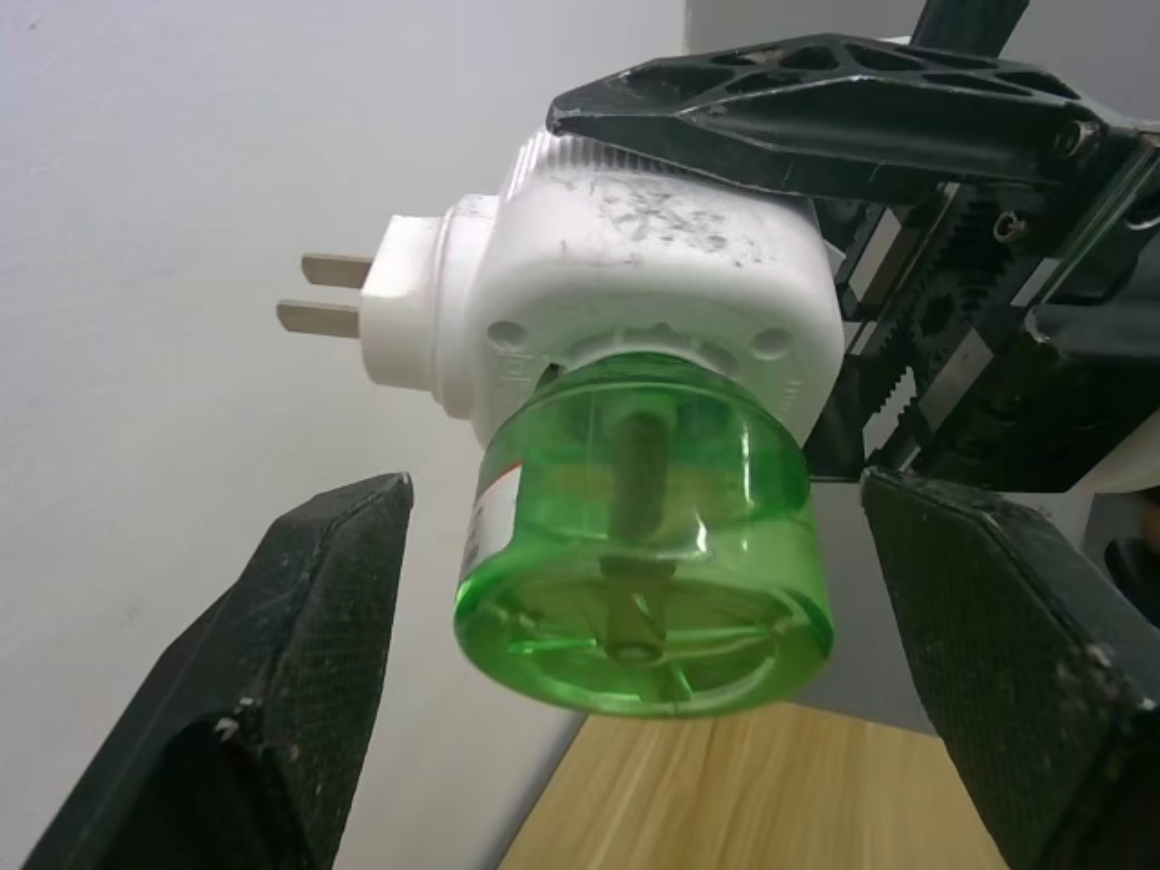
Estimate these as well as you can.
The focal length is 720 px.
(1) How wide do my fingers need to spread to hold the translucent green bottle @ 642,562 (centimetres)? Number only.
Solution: 4.1
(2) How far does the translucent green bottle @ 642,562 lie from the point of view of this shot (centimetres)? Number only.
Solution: 7.6
